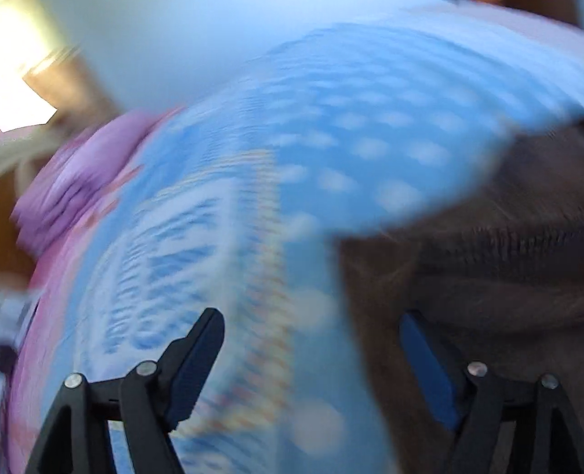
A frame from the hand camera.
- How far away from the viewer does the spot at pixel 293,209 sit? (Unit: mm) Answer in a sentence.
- From the viewpoint of this photo, the spot at pixel 293,209 is 240 mm away.
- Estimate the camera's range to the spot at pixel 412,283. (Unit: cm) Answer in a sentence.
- The spot at pixel 412,283 has a depth from the camera of 14.9 cm.
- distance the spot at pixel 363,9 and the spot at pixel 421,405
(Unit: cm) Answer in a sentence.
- A string stretched from the spot at pixel 363,9 to the spot at pixel 421,405 would measure 214.7 cm.
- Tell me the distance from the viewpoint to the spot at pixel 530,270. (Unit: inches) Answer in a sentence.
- The distance from the camera to the spot at pixel 530,270 is 4.5 in.
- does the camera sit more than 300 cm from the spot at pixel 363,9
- Nope
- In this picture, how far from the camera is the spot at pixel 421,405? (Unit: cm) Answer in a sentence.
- Along the camera's viewing axis, the spot at pixel 421,405 is 10.5 cm out.
